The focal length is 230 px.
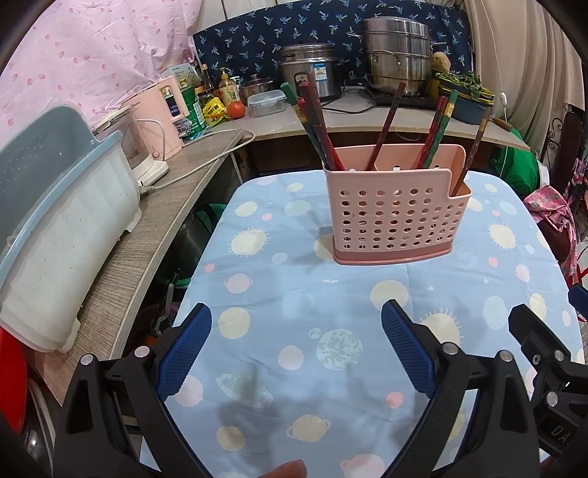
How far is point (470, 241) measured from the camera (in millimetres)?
282

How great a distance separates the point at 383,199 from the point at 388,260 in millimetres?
107

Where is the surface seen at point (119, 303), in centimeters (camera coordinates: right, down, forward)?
(-25.0, 9.3, 24.3)

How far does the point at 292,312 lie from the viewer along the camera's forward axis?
27.4 centimetres

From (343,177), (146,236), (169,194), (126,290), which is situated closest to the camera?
(343,177)

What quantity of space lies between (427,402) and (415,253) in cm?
19.6

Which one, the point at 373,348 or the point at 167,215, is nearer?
the point at 373,348

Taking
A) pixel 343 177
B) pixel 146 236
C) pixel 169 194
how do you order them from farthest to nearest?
pixel 169 194 > pixel 146 236 > pixel 343 177

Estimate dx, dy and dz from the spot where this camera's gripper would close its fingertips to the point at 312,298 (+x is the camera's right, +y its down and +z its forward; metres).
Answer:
(0.023, 0.042, 0.153)

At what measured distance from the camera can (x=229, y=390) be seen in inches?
8.40

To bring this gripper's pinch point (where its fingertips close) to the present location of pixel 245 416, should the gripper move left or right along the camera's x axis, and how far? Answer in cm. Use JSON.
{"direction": "left", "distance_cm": 5.4}

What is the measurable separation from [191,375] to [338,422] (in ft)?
0.61

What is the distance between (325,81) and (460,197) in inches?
30.32

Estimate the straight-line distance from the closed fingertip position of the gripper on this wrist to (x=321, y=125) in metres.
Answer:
0.13

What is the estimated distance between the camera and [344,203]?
0.798 feet

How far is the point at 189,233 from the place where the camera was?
568 mm

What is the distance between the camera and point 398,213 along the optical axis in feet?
0.77

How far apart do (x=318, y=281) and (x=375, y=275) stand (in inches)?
3.00

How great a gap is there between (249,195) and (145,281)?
0.930ft

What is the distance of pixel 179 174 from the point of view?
47.4cm

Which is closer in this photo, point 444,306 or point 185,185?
point 444,306

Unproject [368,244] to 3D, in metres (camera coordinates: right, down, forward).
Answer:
(0.094, 0.008, 0.278)

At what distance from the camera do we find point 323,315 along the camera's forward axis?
0.866ft

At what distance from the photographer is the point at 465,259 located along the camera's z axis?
0.27m

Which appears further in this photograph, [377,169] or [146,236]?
[146,236]

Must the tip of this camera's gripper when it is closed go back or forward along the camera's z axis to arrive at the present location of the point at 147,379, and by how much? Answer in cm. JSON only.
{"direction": "back", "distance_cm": 7.9}

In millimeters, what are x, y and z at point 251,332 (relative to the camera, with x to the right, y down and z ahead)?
(-54, 118, 263)
